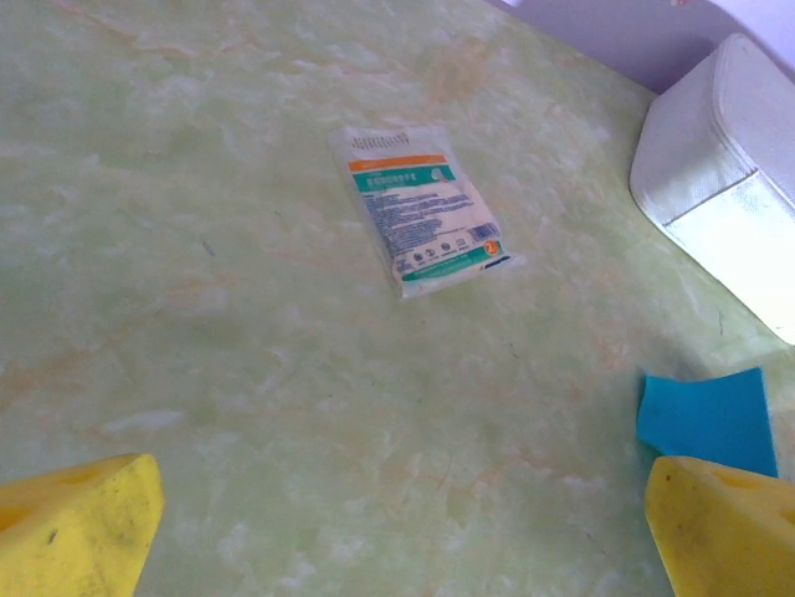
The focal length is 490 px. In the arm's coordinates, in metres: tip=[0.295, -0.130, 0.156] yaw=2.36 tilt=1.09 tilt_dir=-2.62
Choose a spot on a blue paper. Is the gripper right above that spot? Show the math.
Blue paper: pixel (716, 419)
Going straight down, the gripper lands at: (249, 512)
Offset right in the picture ~ 0.263 m
Offset up in the picture ~ 0.064 m
Picture right, in the arm's axes = (cos(yaw), sin(yaw)) = (cos(2.36), sin(2.36)) = (-0.710, 0.704)
Picture up, in the arm's axes = (-sin(yaw), cos(yaw)) = (-0.704, -0.710)
Move = offset right * picture right + offset up * picture up = 0.263 * (-0.710, 0.704) + 0.064 * (-0.704, -0.710) = (-0.232, 0.140) m
Target = tip + move = (0.295, -0.130) + (-0.232, 0.140) = (0.063, 0.010) m
Length of the move = sqrt((-0.232)**2 + 0.140**2) = 0.271 m
Lined up (within 0.02 m)? 0.271 >= 0.02, so no
